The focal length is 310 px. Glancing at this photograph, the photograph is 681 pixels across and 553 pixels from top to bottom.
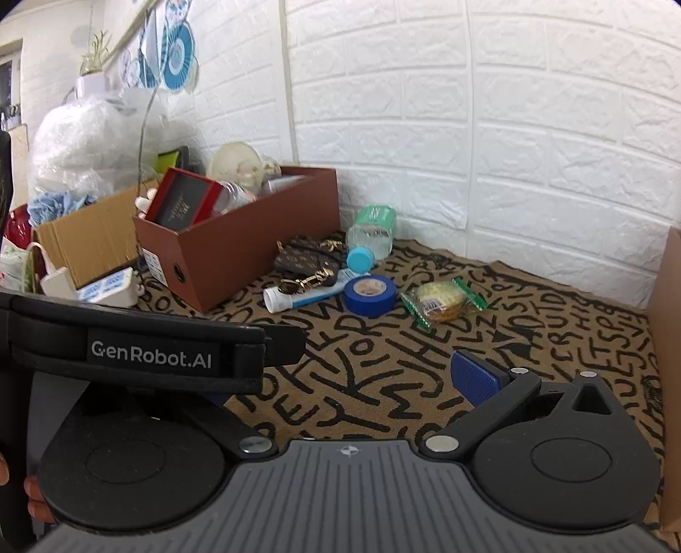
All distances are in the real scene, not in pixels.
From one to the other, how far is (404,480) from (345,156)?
518 millimetres

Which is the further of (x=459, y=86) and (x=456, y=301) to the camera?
(x=459, y=86)

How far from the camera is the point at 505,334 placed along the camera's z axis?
0.284 metres

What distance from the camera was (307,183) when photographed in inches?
17.59

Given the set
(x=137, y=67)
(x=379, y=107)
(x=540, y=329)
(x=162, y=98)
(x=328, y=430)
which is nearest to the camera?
(x=328, y=430)

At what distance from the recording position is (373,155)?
47.6 centimetres

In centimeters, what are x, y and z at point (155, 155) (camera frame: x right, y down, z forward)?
(-53.8, -33.3, 71.9)

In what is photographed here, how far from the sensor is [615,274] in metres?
0.318

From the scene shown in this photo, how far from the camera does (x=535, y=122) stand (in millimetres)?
313

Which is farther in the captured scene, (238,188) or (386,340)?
(238,188)

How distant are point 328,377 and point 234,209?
222 millimetres

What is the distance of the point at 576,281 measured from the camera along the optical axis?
361mm

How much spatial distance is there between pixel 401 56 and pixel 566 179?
282 mm

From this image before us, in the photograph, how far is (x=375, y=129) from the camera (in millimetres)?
454

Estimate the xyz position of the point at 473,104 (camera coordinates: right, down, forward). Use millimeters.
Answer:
(162, -224, 350)

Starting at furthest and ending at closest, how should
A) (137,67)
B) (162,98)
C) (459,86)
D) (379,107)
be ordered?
(137,67) > (162,98) > (379,107) > (459,86)

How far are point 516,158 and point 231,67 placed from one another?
60.6 centimetres

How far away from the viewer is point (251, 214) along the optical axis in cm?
37.9

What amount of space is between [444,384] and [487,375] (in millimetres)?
155

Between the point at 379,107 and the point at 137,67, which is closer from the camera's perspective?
the point at 379,107

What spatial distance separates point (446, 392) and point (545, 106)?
1.137ft

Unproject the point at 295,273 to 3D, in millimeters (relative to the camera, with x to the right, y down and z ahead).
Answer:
(-57, -2, 333)

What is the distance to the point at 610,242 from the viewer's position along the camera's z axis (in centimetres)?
30.9
